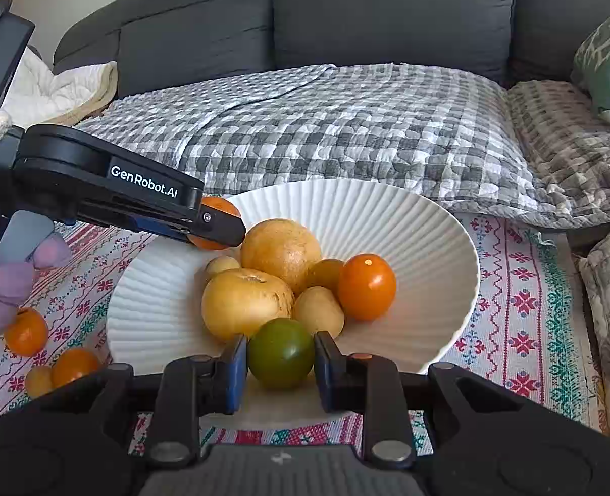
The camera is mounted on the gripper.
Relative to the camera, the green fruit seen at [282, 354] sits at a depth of 13.0cm.
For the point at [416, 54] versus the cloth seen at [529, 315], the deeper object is the point at [416, 54].
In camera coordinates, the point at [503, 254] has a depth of 24.0cm.
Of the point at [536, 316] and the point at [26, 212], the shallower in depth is the point at [26, 212].
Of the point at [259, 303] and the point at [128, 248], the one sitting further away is the point at [128, 248].
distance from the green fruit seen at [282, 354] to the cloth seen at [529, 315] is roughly 15.4cm
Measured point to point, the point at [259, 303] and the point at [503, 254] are 17.5cm apart.
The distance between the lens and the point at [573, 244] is 22.0cm.
